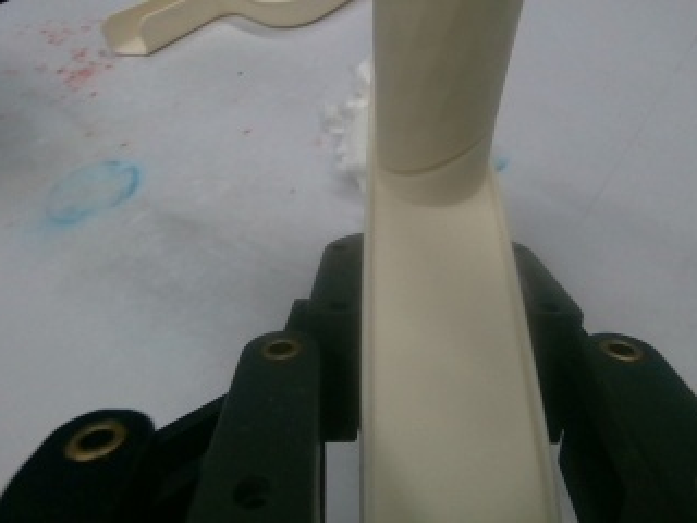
Going straight from the white scraps at <351, 120> to pixel <255, 96> covers 0.07 metres.
The estimated depth of pixel <255, 96> from the camera is 0.29 metres.
By my estimate, the white scraps at <351, 120> are 0.25 metres from the camera.
